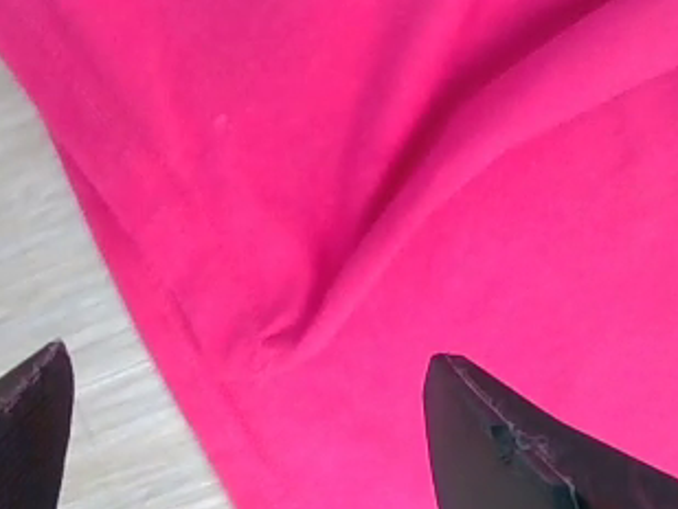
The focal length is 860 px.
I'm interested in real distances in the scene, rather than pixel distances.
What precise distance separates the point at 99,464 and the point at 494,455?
19.6 cm

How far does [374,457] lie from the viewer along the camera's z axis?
0.908ft

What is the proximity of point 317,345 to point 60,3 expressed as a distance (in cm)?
12.1

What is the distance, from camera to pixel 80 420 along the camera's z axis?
26.8 centimetres

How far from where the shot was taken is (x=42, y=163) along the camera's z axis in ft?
0.778

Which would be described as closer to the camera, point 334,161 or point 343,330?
point 334,161

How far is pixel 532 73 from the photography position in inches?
8.91

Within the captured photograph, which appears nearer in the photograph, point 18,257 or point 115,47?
point 115,47

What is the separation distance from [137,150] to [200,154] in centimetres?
1.8

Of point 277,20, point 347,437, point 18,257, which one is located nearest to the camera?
point 277,20

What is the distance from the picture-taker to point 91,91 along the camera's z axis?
0.755ft

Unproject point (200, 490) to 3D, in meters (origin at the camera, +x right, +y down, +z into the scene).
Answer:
(-0.046, 0.077, 0.279)

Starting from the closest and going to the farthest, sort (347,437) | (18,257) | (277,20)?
(277,20)
(18,257)
(347,437)

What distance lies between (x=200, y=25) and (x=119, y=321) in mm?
91

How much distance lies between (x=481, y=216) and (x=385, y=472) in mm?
90

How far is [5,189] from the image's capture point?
0.786ft

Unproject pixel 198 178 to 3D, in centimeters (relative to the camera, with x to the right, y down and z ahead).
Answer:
(-4.0, -2.1, 24.0)

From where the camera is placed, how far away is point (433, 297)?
0.257 metres

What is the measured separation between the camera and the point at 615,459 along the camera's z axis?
98 millimetres

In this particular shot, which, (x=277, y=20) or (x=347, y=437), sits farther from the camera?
(x=347, y=437)

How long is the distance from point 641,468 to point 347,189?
6.08 inches

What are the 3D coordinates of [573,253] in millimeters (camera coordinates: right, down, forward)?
(67, 0, 254)

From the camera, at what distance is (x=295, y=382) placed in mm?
266
